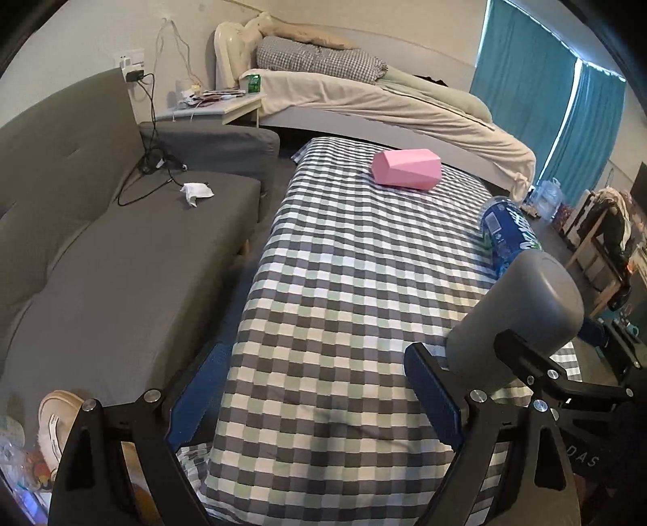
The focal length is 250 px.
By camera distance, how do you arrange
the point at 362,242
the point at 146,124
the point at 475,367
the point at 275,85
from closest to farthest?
the point at 475,367
the point at 362,242
the point at 146,124
the point at 275,85

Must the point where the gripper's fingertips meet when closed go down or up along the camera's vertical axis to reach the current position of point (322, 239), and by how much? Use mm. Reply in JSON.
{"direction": "up", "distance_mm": 71}

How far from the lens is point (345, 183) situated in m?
0.324

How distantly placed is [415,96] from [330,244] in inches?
64.77

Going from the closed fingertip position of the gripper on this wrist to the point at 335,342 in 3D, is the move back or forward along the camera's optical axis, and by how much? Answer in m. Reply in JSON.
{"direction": "forward", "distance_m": 0.041}

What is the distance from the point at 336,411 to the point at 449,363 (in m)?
0.096

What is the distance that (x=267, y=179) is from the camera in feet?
2.421

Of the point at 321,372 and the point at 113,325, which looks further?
the point at 113,325

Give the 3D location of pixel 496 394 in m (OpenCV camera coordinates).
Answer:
(0.152, 0.097, 0.148)

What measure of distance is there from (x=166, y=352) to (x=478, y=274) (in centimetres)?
48.4

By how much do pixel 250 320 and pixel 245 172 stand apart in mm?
675

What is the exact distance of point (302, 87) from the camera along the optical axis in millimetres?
1099

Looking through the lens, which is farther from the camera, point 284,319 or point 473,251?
point 473,251

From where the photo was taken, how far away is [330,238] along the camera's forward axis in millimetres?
239

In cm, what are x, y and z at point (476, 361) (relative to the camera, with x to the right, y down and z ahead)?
(11.0, 5.7, 13.6)

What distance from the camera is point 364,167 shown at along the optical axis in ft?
1.196

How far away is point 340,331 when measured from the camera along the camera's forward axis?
0.177 metres

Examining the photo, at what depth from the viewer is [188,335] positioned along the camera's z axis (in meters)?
0.439

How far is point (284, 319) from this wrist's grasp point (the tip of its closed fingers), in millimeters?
53

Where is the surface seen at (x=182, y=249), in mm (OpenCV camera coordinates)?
(-288, -61, 489)

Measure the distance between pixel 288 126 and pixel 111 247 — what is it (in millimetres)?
1186

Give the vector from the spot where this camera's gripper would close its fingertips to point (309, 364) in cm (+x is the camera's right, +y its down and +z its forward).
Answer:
(-0.3, 2.3, 2.7)

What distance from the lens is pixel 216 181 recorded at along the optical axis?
0.674 m

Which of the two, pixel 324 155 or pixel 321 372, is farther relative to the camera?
pixel 324 155

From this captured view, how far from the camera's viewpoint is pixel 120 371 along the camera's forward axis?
12.04 inches

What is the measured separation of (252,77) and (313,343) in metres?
1.389

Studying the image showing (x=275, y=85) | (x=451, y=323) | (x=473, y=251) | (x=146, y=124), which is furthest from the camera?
(x=275, y=85)
